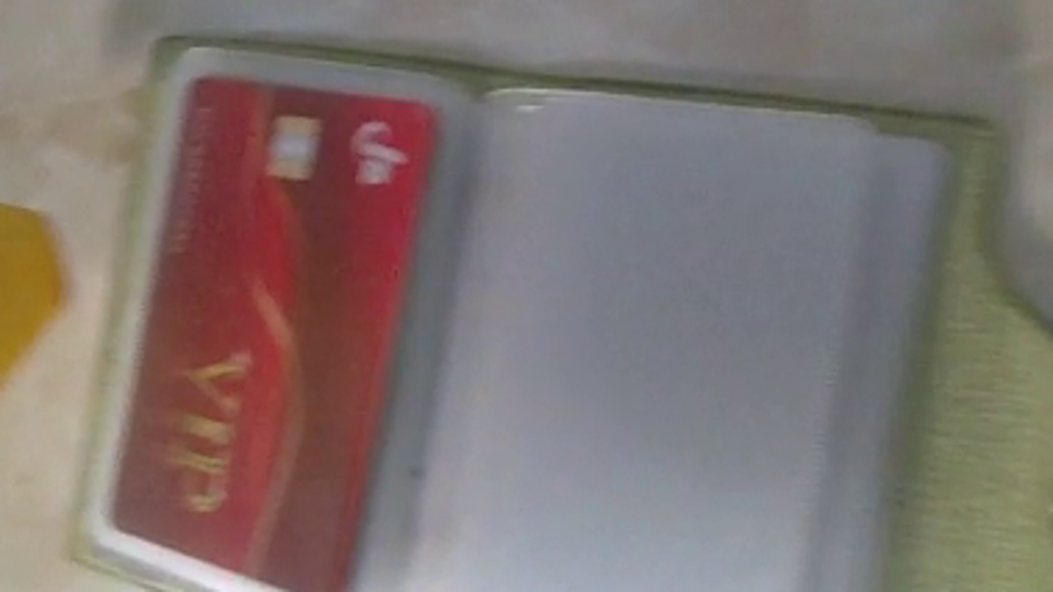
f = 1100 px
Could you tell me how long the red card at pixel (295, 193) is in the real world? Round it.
Somewhere around 9 cm.
